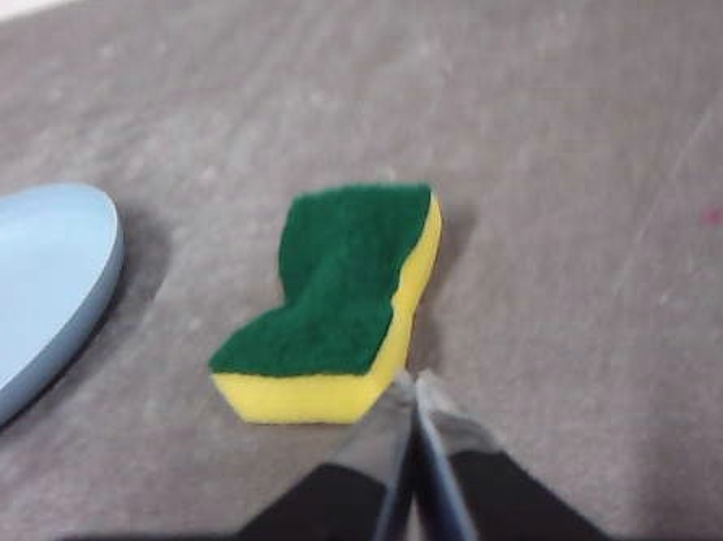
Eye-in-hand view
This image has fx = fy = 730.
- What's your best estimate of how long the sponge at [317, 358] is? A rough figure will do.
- 11 centimetres or so.
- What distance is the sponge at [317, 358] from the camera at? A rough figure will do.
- Maybe 25 centimetres.
